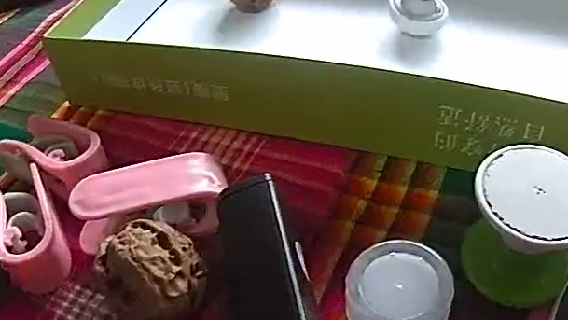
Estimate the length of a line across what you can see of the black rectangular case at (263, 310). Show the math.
True size ≈ 1.9 cm
Opposite edges: (229, 316), (311, 303)
Apparent size = sqrt((311 - 229)^2 + (316 - 303)^2) = 83 px
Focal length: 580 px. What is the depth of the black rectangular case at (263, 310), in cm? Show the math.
Depth = focal length * true size / apparent size = 580 * 1.9 / 83 = 13.3 cm
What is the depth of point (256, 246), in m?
0.140
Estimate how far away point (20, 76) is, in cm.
26.9
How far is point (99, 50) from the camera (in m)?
0.205
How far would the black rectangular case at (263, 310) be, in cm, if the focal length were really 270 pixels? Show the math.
Depth = focal length * true size / apparent size = 270 * 1.9 / 83 = 6.2 cm
